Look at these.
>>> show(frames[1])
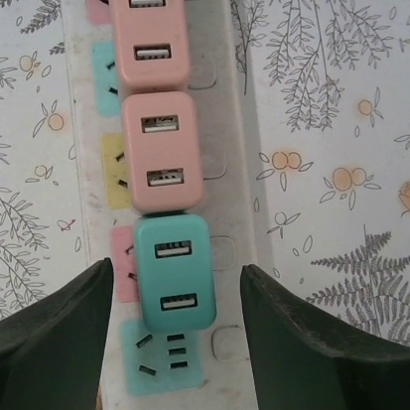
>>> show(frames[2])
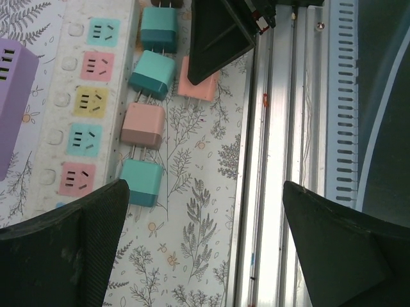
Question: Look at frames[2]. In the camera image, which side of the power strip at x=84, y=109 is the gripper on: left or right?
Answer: right

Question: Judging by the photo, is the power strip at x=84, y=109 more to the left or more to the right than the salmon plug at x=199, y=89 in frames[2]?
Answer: left

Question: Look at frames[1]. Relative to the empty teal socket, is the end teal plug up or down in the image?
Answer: up

